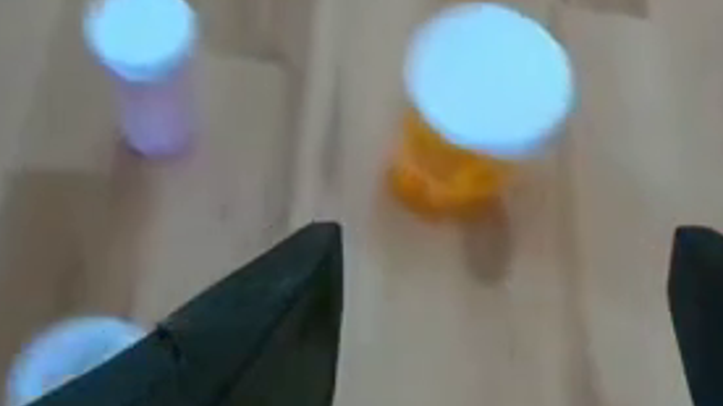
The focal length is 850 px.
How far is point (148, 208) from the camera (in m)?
0.26
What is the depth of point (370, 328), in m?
0.26
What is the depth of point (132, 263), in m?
0.25
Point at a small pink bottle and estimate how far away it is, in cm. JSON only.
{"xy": [140, 19], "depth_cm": 22.4}
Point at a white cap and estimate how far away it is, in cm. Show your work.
Pixel: (488, 74)
Opposite edges: (413, 42), (565, 118)
Apparent size = √((565 − 413)² + (118 − 42)²) = 170 px
Actual size ≈ 4.7 cm
Distance = focal length × actual size ÷ apparent size = 850 × 4.7 ÷ 170 = 23.5 cm
